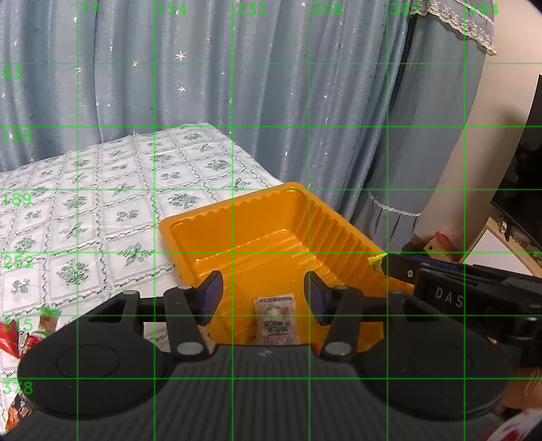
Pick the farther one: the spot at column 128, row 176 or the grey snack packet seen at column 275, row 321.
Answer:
The spot at column 128, row 176.
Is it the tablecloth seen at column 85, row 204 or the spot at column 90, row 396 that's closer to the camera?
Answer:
The spot at column 90, row 396.
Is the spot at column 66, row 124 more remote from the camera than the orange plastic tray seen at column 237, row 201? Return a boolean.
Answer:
True
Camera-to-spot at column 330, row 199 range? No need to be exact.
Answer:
1.39 m.
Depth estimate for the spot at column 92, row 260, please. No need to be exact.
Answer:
0.29 m.
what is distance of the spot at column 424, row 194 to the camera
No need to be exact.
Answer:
1.12 m.
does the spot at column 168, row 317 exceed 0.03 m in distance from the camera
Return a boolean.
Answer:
True
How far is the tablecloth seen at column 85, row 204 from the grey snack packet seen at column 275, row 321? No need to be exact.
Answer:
0.38 m.
